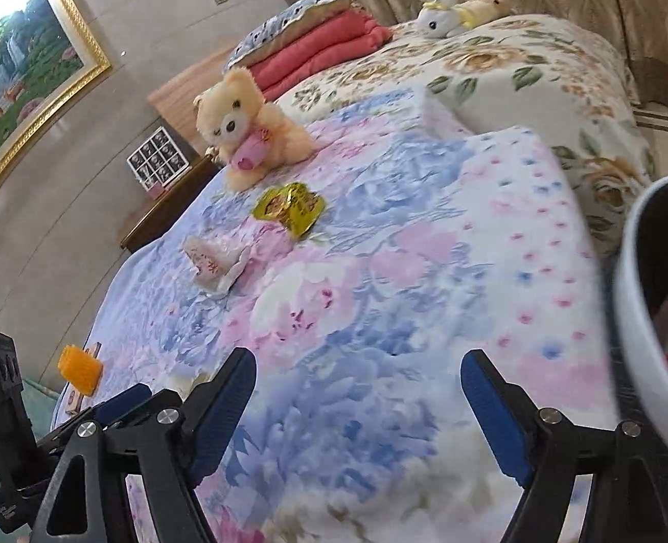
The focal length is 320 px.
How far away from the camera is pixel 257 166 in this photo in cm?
51.5

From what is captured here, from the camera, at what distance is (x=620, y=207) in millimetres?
372

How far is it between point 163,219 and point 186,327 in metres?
0.981

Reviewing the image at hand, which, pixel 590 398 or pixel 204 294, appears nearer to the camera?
pixel 590 398

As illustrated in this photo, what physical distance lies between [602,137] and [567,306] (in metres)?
0.441

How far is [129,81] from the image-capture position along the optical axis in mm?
1138

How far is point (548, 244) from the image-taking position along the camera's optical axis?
180mm

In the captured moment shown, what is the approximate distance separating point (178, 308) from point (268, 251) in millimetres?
159

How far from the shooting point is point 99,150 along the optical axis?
1145mm

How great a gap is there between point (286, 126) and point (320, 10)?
0.759 m

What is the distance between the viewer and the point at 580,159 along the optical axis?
1.287 ft

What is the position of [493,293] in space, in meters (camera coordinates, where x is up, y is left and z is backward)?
(-0.014, -0.101, -0.182)

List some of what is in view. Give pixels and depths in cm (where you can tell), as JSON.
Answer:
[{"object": "white-rimmed trash bin", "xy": [628, 326]}, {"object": "crumpled yellow wrapper", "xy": [289, 207], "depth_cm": 32.9}]

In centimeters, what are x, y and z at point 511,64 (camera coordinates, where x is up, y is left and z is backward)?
(38.4, -31.9, -41.8)

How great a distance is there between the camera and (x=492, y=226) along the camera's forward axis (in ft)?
0.714

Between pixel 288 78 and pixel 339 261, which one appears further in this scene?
pixel 288 78

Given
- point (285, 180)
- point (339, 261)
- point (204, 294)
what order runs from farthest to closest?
1. point (285, 180)
2. point (204, 294)
3. point (339, 261)

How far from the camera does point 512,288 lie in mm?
177
